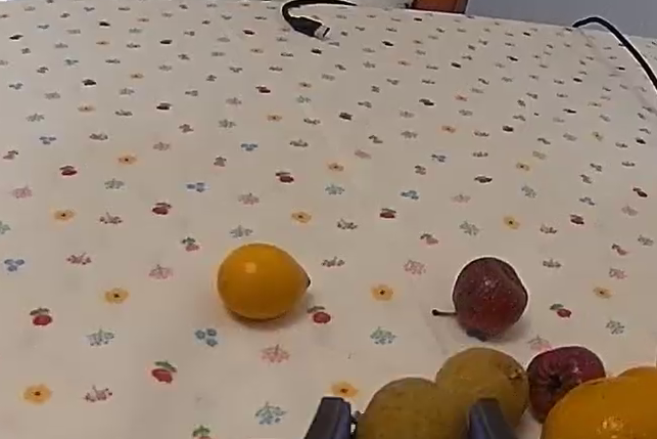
**To carry something from the yellow kumquat over to the dark red fruit at (490, 298), which direction in the camera image does the arm travel, right or left?**
right

**Which side of the dark red fruit at (490, 298), right or left from the camera's view, can a gripper come in from sideways with no risk of bumping the yellow kumquat?**
right

